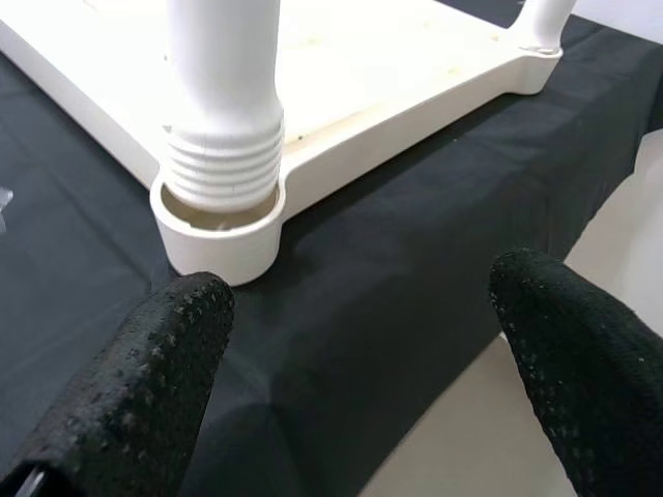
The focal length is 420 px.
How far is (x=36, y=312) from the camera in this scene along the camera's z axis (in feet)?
0.532

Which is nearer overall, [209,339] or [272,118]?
[209,339]

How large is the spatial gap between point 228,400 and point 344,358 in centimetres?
4.8

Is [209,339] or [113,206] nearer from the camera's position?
[209,339]

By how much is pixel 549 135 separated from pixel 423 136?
0.114m

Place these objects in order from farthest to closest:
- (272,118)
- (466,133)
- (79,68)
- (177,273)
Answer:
1. (466,133)
2. (79,68)
3. (177,273)
4. (272,118)

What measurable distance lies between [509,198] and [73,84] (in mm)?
255

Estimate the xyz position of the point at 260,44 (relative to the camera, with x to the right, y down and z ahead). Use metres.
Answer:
(-0.022, -0.060, 0.124)

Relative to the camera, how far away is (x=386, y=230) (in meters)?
0.220

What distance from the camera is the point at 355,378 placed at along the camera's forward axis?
174mm

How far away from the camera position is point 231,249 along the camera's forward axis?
0.531ft

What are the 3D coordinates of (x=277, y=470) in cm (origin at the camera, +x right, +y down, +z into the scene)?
(-2.1, 8.0, 15.2)

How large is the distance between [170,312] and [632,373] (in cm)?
7.3

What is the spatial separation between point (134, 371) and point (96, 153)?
219 mm

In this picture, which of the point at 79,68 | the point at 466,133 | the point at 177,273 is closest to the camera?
the point at 177,273

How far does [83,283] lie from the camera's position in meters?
0.175

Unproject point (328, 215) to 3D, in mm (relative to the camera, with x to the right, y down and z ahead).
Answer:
(-3, -16, 222)

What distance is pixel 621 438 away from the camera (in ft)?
0.200

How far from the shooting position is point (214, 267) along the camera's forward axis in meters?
0.169

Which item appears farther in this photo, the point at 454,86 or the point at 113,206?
the point at 454,86

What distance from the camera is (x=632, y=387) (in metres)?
0.060

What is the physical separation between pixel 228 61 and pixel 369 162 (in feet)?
0.426

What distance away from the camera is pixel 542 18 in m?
0.337
